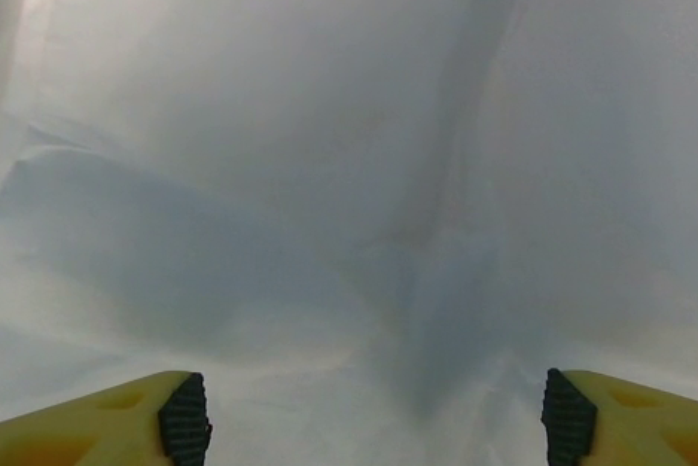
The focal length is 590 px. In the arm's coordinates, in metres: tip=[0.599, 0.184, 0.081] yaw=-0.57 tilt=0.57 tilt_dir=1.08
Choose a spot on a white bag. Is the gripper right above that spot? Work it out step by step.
White bag: at (365, 121)
Where the gripper would land: (379, 376)
Error right in the picture: about -0.002 m
Error up in the picture: about 0.048 m
Picture right, in the arm's axes = (cos(yaw), sin(yaw)) = (cos(-0.57), sin(-0.57)) = (0.842, -0.540)
Picture up, in the arm's axes = (-sin(yaw), cos(yaw)) = (0.540, 0.842)
Move = error right * picture right + error up * picture up = -0.002 * (0.842, -0.540) + 0.048 * (0.540, 0.842) = (0.024, 0.041) m
New position = tip + move = (0.599, 0.184) + (0.024, 0.041) = (0.623, 0.225) m
Distance to move = sqrt(0.024^2 + 0.041^2) = 0.048 m
Lined up (within 0.02 m)? 0.048 >= 0.02, so no
